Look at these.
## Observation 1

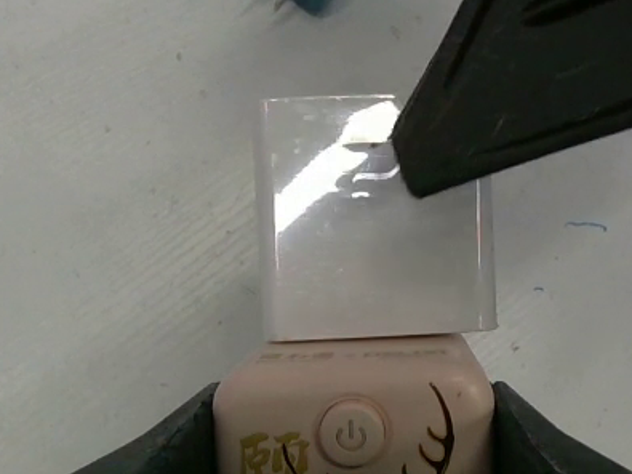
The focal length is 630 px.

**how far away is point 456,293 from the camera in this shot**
Roughly 5.3 inches

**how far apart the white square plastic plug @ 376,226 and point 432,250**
Roughly 0.5 inches

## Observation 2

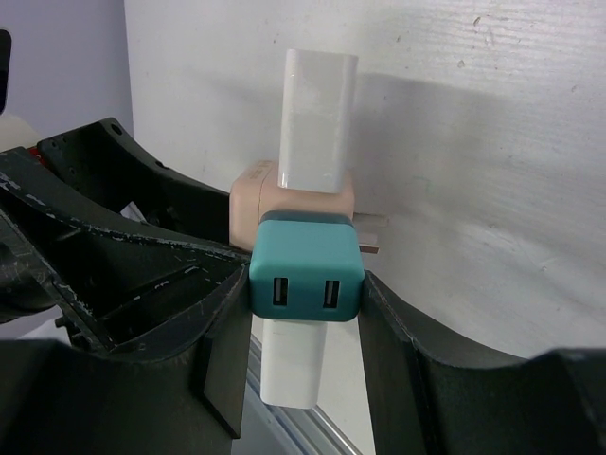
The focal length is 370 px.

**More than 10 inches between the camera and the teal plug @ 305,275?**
No

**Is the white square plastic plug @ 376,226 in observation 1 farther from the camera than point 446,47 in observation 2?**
No

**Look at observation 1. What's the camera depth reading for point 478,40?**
Roughly 4.3 inches

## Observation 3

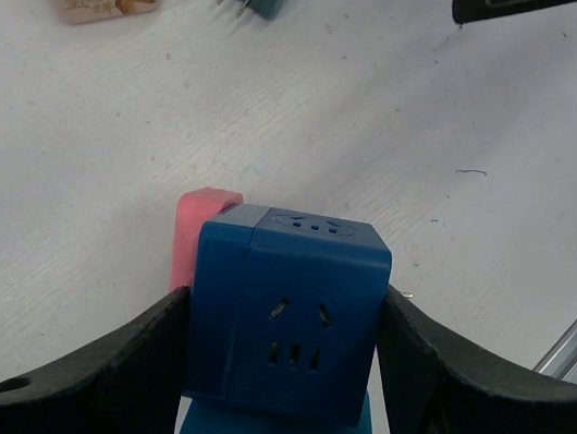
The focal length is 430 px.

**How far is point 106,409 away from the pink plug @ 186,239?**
Roughly 3.0 inches

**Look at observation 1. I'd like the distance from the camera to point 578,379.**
Roughly 11.1 inches

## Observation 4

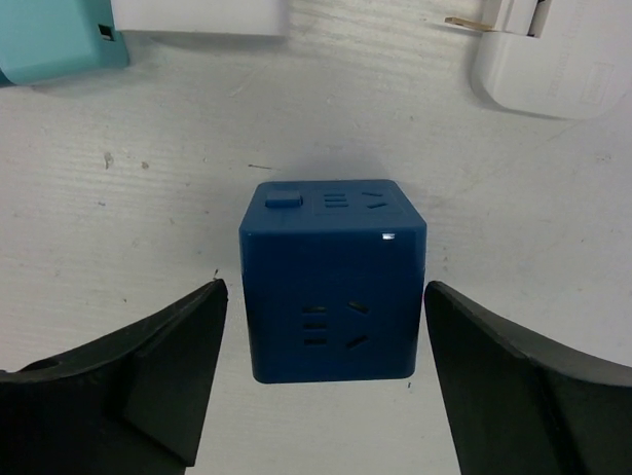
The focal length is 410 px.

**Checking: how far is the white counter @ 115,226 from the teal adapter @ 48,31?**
Roughly 3.2 inches

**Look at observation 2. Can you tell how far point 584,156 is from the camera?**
Roughly 5.8 inches

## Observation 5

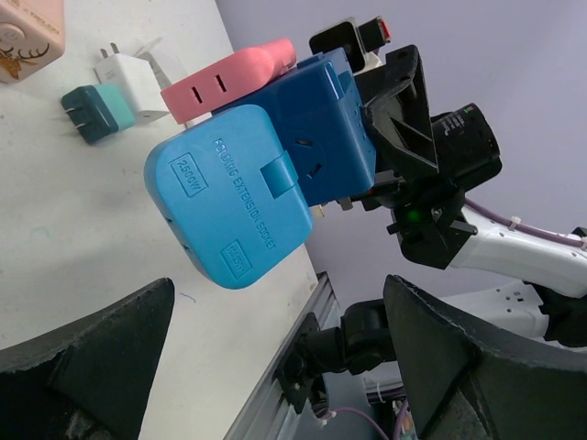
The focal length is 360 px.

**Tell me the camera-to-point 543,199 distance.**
Roughly 28.0 inches

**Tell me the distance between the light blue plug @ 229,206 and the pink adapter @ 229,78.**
Roughly 2.2 inches

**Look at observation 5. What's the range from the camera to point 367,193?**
Roughly 10.6 inches

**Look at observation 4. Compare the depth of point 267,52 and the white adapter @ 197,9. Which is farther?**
Point 267,52

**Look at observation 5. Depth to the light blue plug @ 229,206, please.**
Roughly 5.3 inches

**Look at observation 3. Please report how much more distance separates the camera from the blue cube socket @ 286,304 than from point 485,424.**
Roughly 2.6 inches

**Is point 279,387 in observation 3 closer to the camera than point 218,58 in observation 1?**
Yes

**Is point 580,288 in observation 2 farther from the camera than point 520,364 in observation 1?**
No

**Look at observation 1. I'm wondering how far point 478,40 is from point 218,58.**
Roughly 7.7 inches

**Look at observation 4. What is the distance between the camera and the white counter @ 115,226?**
Roughly 7.2 inches

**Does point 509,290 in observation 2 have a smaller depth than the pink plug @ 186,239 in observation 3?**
No

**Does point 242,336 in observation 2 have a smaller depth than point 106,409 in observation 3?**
No

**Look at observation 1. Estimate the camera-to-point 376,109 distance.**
Roughly 5.6 inches

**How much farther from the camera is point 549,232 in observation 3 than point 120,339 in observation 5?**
7.6 inches

